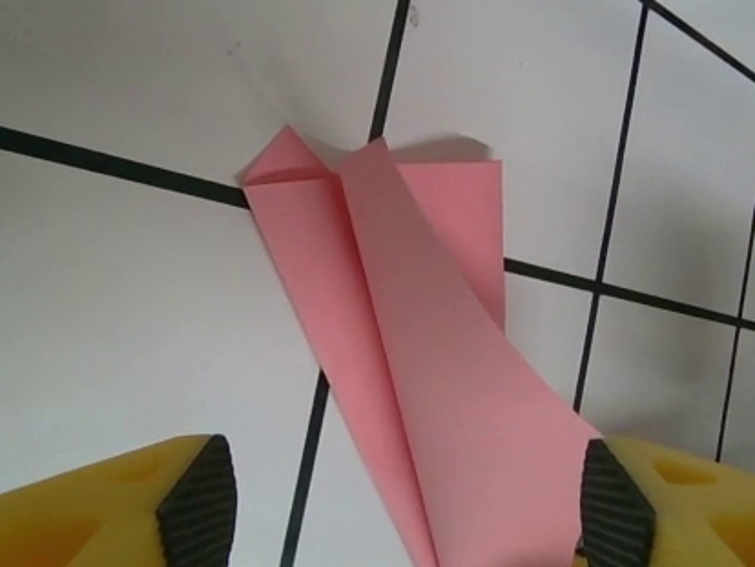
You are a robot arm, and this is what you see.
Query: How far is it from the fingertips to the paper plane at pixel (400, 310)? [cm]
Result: around 8.2 centimetres
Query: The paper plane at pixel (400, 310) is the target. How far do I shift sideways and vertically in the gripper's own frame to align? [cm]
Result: left 0.1 centimetres; down 2.8 centimetres
